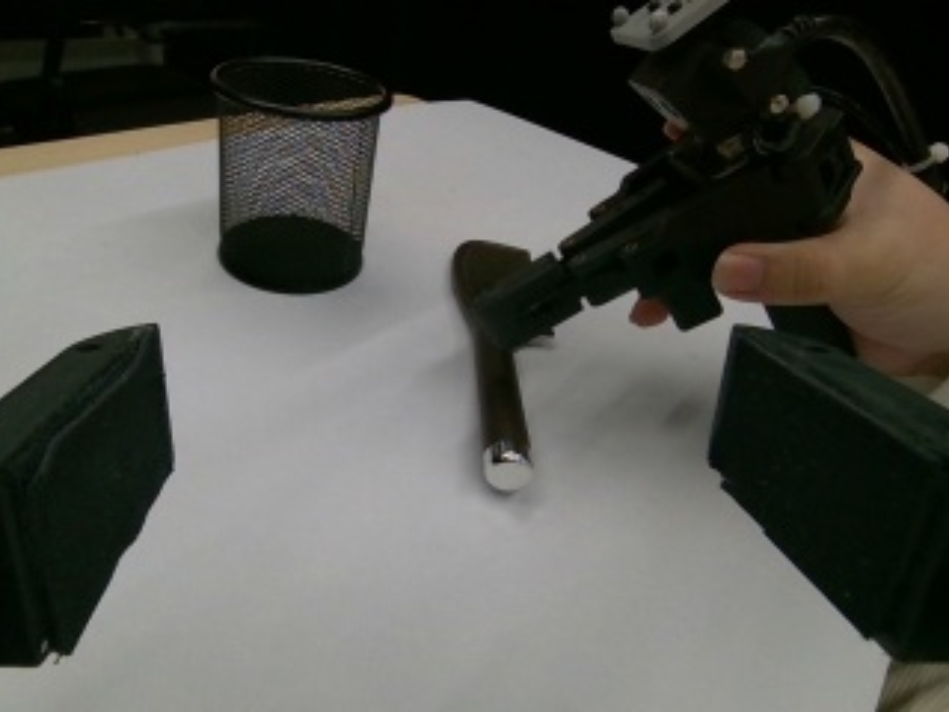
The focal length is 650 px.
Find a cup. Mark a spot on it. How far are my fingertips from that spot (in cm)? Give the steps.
Where the fingertips would meet: at (457, 367), depth ≈ 11.2 cm
Cup: at (309, 223), depth ≈ 32.7 cm
Ahead = object depth - fingertip depth = 32.7 - 11.2 = 21.5 cm
Right of the fingertips ≈ -5.6 cm
Down from the fingertips ≈ -6.9 cm
Straight-line distance = √(ahead² + right² + down²) = √(21.5² + (-5.6)² + (-6.9)²) = 23.3 cm
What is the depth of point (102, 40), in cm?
141.0
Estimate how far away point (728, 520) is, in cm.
26.3
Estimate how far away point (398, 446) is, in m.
0.269
